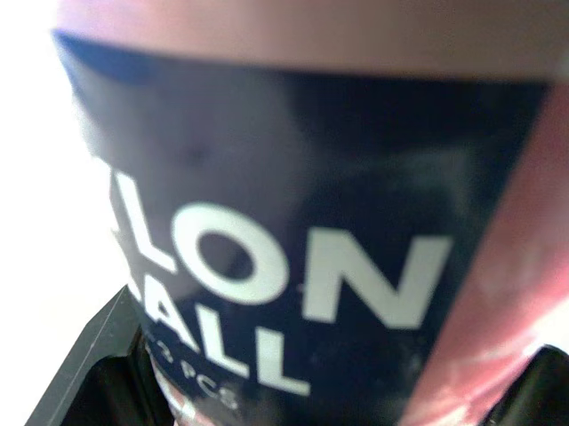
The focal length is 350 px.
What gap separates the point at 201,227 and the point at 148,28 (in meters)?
0.021

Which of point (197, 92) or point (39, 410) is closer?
point (197, 92)

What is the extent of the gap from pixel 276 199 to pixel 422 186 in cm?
1.4

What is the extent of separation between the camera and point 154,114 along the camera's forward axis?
0.036m

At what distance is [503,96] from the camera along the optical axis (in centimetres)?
2.9

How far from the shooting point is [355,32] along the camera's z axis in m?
0.028

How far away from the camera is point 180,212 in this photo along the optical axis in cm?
4.1

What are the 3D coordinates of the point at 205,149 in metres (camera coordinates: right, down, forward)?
(-0.008, -0.006, 0.035)

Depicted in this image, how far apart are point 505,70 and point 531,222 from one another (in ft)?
0.053

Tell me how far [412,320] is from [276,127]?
0.028 metres

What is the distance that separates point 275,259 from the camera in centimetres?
3.9

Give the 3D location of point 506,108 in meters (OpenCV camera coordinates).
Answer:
(0.019, -0.009, 0.029)

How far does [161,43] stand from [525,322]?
0.181ft

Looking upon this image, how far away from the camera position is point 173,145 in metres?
0.037

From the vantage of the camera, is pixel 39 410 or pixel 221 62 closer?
pixel 221 62

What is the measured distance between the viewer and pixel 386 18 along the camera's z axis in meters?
0.028

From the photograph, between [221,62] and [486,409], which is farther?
[486,409]

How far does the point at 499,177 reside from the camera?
0.032 meters

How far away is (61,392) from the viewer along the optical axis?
2.14 inches

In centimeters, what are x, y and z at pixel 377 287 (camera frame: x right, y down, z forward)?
(1.0, 0.8, 3.8)
